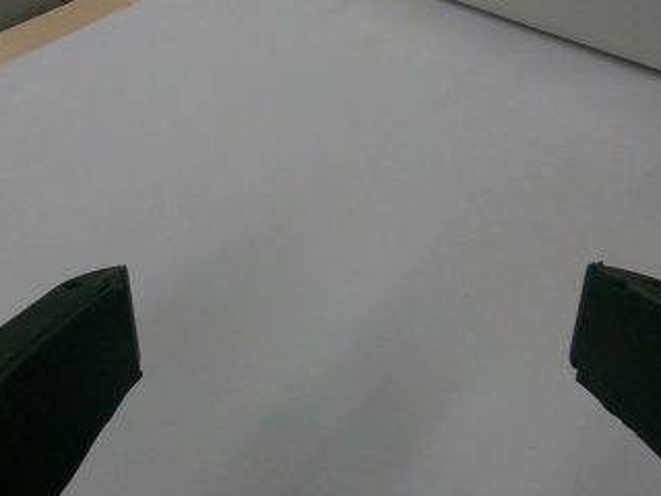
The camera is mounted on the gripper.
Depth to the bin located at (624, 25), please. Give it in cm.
28.3 cm.
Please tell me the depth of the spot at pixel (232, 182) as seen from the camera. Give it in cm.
25.0 cm.
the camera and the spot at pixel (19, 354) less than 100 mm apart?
Yes.
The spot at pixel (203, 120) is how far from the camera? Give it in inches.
11.1 in.
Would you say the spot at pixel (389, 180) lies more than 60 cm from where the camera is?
No.
